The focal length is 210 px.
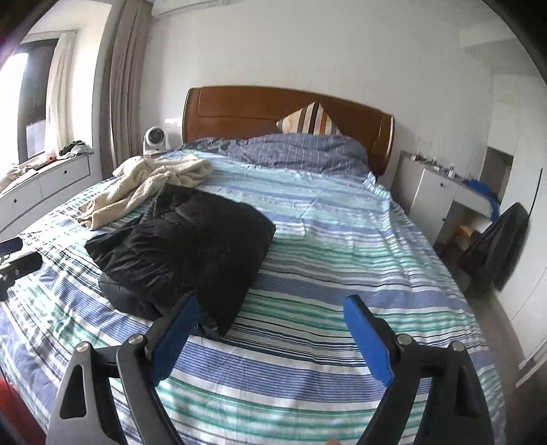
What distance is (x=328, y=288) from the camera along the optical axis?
42.4 cm

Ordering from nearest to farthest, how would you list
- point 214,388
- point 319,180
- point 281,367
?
point 214,388
point 281,367
point 319,180

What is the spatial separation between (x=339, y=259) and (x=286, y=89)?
1.450 meters

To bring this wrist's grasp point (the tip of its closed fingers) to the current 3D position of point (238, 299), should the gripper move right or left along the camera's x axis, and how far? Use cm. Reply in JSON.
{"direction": "left", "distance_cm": 5.2}

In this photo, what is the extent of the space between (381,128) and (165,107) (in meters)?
1.994

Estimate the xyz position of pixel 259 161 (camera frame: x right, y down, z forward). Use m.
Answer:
(-0.066, -0.483, 1.281)

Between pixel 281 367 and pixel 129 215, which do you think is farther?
pixel 129 215

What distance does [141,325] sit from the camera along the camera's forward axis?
0.276 meters

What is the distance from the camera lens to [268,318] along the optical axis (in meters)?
0.341

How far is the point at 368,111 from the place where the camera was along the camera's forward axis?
1.309m

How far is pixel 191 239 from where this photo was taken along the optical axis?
12.29 inches

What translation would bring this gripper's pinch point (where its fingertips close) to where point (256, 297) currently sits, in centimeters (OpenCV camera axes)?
(-2.7, 7.7, 25.0)

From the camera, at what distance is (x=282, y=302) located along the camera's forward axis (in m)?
0.378

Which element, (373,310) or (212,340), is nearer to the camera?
(212,340)

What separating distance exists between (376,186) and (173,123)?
187.9cm

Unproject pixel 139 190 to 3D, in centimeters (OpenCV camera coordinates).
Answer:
(-45.3, -16.1, 61.3)

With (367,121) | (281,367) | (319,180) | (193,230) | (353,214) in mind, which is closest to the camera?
(281,367)

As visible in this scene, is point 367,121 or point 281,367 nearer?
point 281,367

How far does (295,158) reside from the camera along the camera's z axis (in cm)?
127.2

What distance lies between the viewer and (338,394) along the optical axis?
228 mm

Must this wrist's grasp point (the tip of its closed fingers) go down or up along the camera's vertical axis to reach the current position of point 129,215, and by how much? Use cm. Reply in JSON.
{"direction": "up", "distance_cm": 10.4}

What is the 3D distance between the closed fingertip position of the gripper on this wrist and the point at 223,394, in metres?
0.204

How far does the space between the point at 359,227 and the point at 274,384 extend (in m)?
0.588

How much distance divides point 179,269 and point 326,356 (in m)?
0.264

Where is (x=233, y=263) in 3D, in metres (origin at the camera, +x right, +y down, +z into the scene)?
(-0.061, 0.043, 0.341)

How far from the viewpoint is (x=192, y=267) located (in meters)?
0.289

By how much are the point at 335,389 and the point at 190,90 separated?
6.778ft
